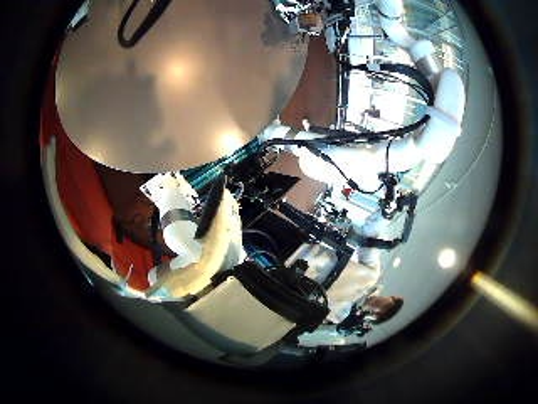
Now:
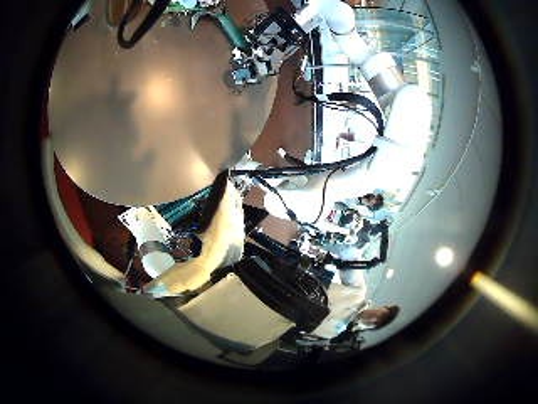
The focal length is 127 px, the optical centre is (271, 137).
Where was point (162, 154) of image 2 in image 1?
[191, 113]
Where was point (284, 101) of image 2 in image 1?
[312, 71]
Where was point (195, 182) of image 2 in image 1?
[226, 145]
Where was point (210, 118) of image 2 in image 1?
[243, 76]
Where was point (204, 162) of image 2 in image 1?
[236, 123]
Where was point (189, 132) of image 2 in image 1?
[220, 90]
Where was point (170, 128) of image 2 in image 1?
[200, 86]
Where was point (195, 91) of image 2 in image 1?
[226, 47]
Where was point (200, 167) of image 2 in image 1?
[232, 128]
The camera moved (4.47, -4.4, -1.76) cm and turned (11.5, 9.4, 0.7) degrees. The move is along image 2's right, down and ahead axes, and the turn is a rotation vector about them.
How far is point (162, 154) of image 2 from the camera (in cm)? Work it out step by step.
Same point in image 1: (191, 113)
Lens distortion: too large to triangulate
Depth by eye ~ 25.5 cm
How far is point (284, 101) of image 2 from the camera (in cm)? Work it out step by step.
Same point in image 1: (312, 71)
Lens distortion: too large to triangulate
Depth by eye ~ 207.6 cm
